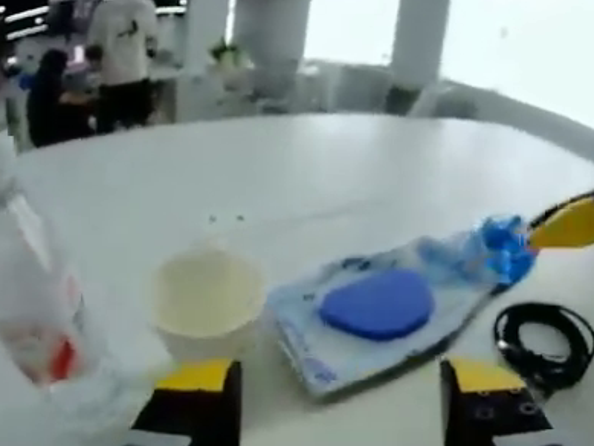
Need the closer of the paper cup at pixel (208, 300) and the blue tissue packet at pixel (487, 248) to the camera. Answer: The paper cup
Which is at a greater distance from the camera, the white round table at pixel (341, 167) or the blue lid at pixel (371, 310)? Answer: The white round table
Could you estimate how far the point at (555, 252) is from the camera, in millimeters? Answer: 362 millimeters
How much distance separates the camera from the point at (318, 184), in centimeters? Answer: 51.1 centimeters
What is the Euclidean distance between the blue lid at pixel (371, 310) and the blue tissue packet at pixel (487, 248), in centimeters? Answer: 17.5 centimeters
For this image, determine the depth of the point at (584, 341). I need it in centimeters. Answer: 20.0 centimeters
